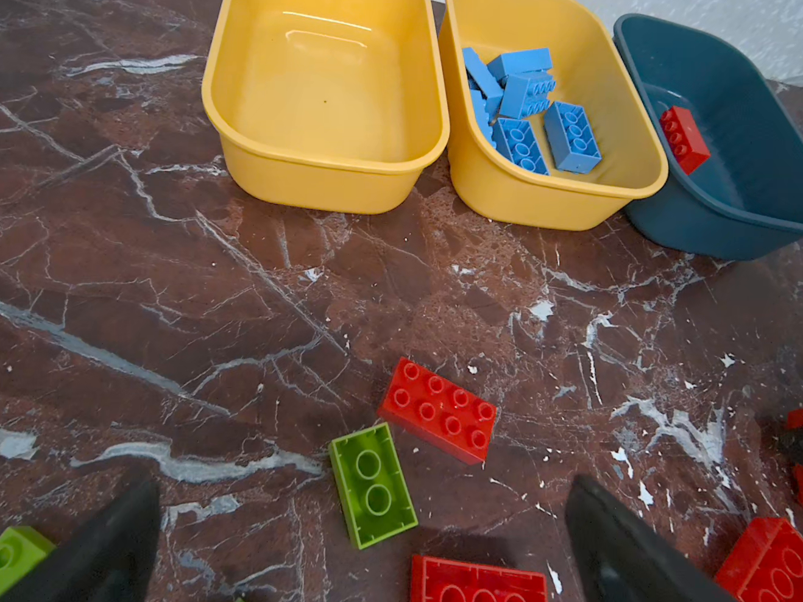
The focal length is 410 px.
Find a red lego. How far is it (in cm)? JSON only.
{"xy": [426, 404], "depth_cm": 23.5}
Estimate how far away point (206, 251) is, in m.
0.276
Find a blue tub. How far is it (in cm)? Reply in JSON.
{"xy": [760, 198], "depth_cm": 39.2}
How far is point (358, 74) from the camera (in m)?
0.385
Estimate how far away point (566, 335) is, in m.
0.303
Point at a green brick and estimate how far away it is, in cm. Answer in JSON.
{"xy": [365, 465], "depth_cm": 22.0}
